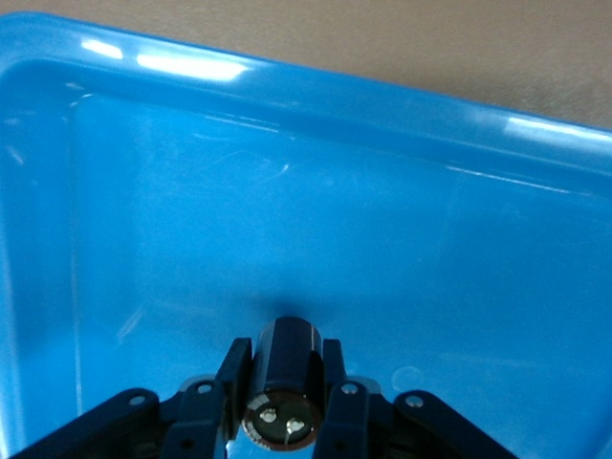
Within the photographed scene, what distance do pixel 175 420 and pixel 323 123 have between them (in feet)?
0.35

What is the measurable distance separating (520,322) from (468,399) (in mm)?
51

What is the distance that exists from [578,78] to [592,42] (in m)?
0.01

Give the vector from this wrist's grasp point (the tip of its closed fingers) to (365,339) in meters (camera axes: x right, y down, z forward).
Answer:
(0.038, -0.010, 0.018)

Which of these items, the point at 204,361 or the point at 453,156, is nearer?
the point at 453,156

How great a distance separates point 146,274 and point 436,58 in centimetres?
15.7

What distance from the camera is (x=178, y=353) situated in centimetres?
19.1

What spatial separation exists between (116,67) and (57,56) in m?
0.02

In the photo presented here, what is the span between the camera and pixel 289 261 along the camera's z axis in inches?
6.71

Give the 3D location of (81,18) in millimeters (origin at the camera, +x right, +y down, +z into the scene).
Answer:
(-87, -83, 141)

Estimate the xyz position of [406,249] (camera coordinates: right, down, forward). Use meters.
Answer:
(0.044, 0.007, 0.165)

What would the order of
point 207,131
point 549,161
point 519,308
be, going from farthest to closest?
point 519,308, point 207,131, point 549,161

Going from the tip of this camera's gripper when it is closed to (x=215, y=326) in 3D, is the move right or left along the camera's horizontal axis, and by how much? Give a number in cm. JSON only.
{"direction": "left", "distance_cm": 3.6}

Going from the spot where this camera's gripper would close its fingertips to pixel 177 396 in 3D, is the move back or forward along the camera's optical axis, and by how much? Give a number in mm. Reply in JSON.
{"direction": "back", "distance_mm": 43}

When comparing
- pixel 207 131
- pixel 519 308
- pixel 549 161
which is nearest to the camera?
pixel 549 161

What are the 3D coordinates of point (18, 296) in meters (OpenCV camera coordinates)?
(-0.128, 0.028, 0.162)

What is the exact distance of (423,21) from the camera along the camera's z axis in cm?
13.6

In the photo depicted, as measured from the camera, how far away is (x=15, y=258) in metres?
0.16

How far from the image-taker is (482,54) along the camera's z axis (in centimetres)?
13.8

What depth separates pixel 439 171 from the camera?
15.3 cm

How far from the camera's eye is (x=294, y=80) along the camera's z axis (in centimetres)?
11.8

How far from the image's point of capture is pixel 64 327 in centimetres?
18.3

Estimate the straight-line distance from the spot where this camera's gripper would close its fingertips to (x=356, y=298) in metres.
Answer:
0.05

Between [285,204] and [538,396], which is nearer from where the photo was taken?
[285,204]

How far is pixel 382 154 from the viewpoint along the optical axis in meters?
0.15

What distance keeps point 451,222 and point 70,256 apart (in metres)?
0.17

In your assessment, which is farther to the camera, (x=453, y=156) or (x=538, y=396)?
(x=538, y=396)
